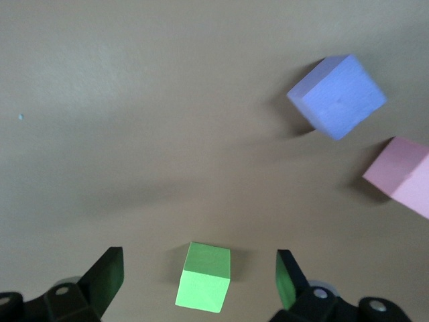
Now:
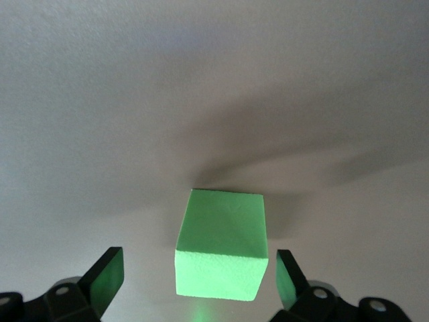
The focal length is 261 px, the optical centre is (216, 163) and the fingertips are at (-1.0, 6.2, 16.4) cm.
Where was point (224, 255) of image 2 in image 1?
[207, 275]
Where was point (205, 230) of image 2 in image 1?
[198, 262]
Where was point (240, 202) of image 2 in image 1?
[217, 251]
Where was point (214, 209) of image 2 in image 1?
[203, 253]
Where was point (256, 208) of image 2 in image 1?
[226, 256]
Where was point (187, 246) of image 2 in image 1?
[189, 268]
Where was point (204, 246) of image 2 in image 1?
[198, 269]
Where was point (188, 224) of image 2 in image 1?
[189, 258]
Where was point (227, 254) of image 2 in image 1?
[209, 274]
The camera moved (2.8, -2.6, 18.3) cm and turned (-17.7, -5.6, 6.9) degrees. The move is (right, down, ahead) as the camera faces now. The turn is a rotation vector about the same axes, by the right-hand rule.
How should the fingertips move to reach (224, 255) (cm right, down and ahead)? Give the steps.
In image 1: (207, 275)
Lens distortion: small
Without the rotation = (207, 275) rotated by (17.7, 5.6, -6.9) degrees = (240, 187)
Parallax in y = 187 - 255 = -68 px
Pixels from centre = 187 - 163 = 24 px
Depth = (focal length * move down - pixels from centre * move ahead) / parallax = (261 * (-2.6) - 24 * 18.3) / (-68) = (-678.6 - 439.2) / (-68) = -1117.8 / (-68) = 16.4 cm
Right of the camera = (x - centre x) * depth / focal length = (224 - 216) * 16.4 / 261 = 0.5 cm
Down from the camera = (y - centre y) * depth / focal length = (255 - 163) * 16.4 / 261 = 5.8 cm
From the fingertips = (right, down, depth) - fingertips = (0.5, 5.8, 16.4) - (-1.0, 6.2, 16.4) = (1.5, -0.4, 0.0) cm
Would closing now pinch that exact spot? yes
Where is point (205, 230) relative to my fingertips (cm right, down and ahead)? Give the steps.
In image 1: (198, 262)
Lens distortion: small
Without the rotation = (198, 262) rotated by (17.7, 5.6, -6.9) degrees = (231, 177)
Parallax in y = 177 - 230 = -53 px
Pixels from centre = 177 - 163 = 14 px
Depth = (focal length * move down - pixels from centre * move ahead) / parallax = (261 * (-2.6) - 14 * 18.3) / (-53) = (-678.6 - 256.2) / (-53) = -934.8 / (-53) = 17.6 cm
Right of the camera = (x - centre x) * depth / focal length = (205 - 216) * 17.6 / 261 = -0.7 cm
Down from the camera = (y - centre y) * depth / focal length = (230 - 163) * 17.6 / 261 = 4.5 cm
From the fingertips = (right, down, depth) - fingertips = (-0.7, 4.5, 17.6) - (-1.0, 6.2, 16.4) = (0.3, -1.7, 1.2) cm
Would closing now pinch that exact spot? maybe
